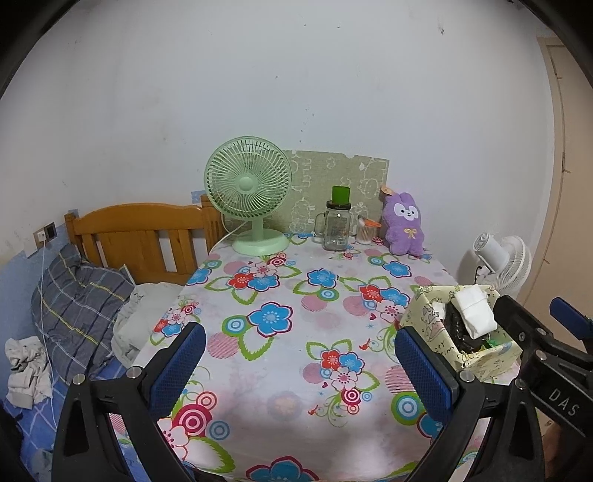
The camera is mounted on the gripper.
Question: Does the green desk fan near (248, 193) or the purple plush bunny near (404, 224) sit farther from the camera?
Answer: The purple plush bunny

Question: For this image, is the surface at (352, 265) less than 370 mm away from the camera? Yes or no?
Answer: No

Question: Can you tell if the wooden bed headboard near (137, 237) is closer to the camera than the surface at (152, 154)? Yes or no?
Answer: No

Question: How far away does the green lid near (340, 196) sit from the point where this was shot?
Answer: Approximately 616 mm

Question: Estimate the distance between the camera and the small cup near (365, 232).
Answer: Approximately 713 mm

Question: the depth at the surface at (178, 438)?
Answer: Approximately 188 mm

